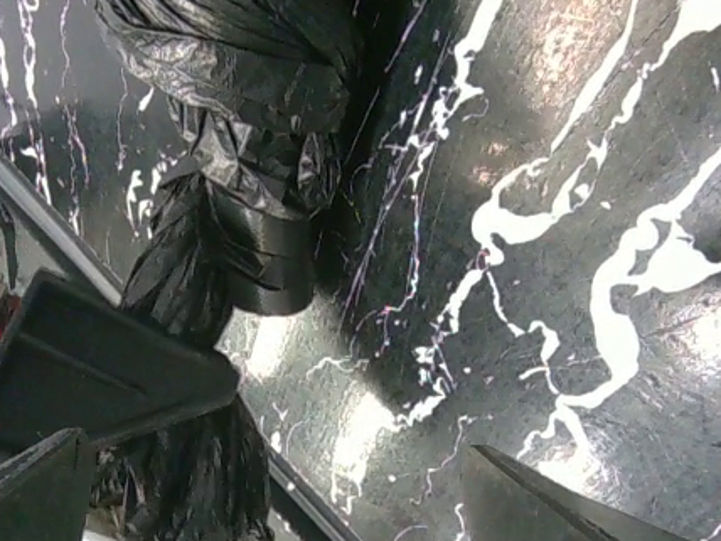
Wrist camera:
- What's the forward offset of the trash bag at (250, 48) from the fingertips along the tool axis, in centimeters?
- 10.4 centimeters.
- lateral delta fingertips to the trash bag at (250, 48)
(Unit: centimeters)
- 0.5 centimeters left.
